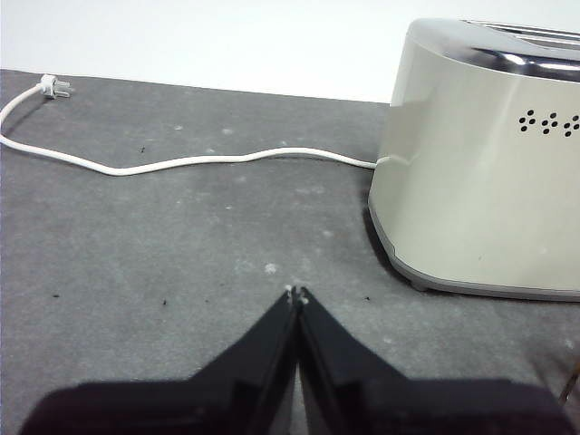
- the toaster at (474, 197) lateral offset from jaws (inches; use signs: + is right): 4.5
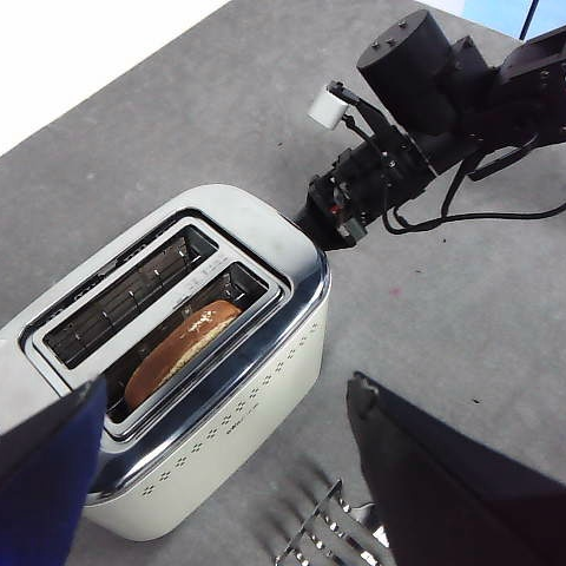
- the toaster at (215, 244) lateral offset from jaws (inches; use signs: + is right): -0.4
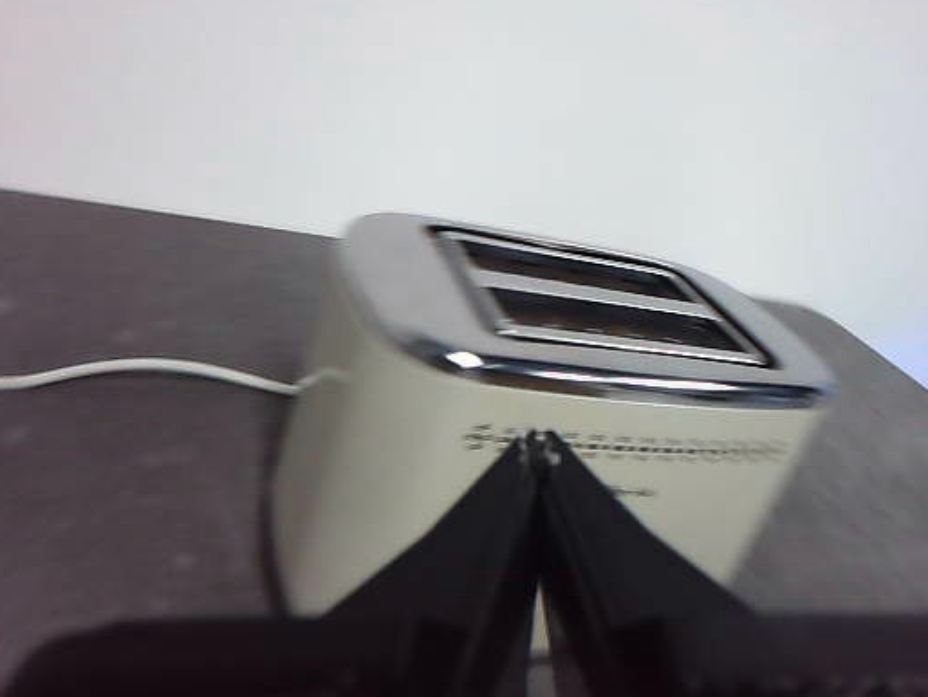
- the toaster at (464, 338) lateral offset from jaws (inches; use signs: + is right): -1.1
